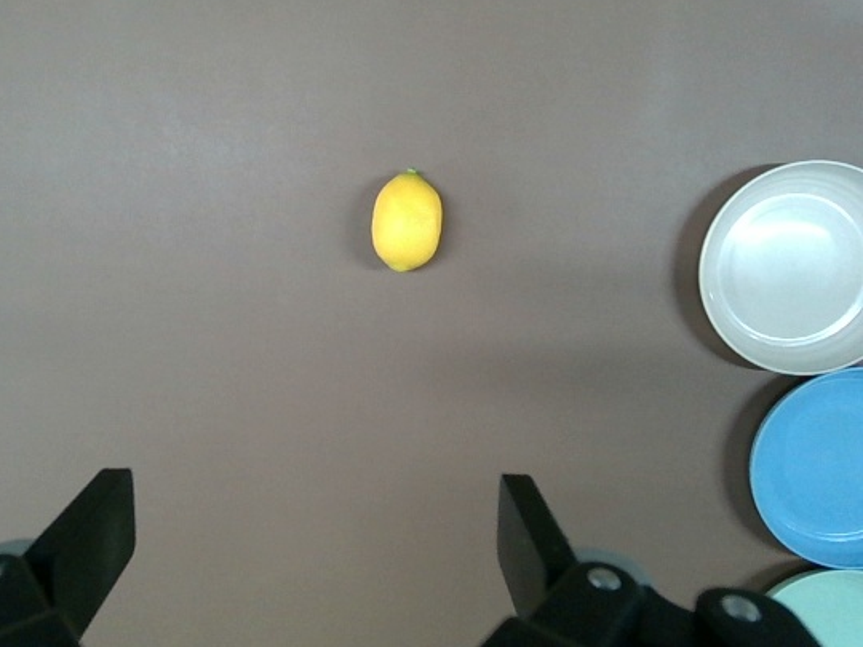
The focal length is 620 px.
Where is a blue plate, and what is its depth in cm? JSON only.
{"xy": [807, 448], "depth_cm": 59.9}
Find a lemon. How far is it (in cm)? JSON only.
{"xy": [406, 211], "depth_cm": 54.1}
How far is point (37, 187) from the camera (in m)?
0.609
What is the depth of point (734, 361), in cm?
60.0
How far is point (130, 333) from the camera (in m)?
0.619
